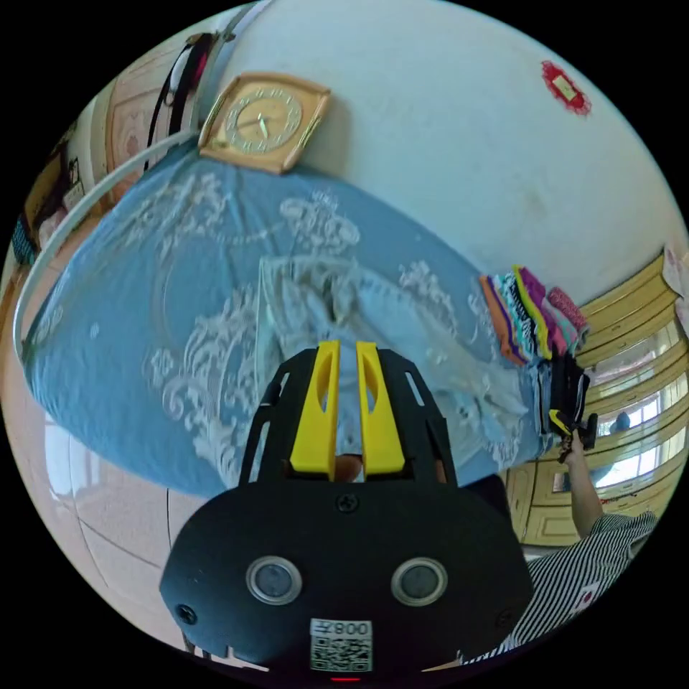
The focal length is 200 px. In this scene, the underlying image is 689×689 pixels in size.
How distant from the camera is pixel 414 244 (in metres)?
0.636

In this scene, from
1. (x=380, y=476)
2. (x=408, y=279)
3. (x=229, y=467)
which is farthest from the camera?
(x=408, y=279)

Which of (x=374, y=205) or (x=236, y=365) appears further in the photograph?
(x=374, y=205)

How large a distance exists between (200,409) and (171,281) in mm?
231

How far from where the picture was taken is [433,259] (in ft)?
2.176

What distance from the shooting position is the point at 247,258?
0.348 m

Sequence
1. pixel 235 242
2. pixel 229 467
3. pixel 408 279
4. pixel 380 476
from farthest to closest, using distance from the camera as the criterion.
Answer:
pixel 408 279, pixel 235 242, pixel 229 467, pixel 380 476

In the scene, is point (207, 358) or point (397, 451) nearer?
point (397, 451)

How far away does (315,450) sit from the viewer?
65mm

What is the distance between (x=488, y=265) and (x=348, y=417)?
1.046m

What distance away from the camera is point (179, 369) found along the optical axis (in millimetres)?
237

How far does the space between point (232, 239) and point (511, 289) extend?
3.347 ft

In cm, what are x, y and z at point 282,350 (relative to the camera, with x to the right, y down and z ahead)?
(-10.5, 0.0, 31.8)

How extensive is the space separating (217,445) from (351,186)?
86.0 centimetres

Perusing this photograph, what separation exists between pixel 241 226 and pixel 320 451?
0.486 m

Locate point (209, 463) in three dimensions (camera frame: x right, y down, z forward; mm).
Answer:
(-193, 159, 216)

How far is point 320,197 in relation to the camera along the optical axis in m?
0.508

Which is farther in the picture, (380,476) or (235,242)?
(235,242)

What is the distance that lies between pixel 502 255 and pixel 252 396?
1174 millimetres

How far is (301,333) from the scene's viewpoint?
33.9 centimetres

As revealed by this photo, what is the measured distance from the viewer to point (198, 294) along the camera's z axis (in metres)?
0.284

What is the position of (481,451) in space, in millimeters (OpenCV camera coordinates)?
(380, 284, 454)

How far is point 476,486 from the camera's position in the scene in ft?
1.346
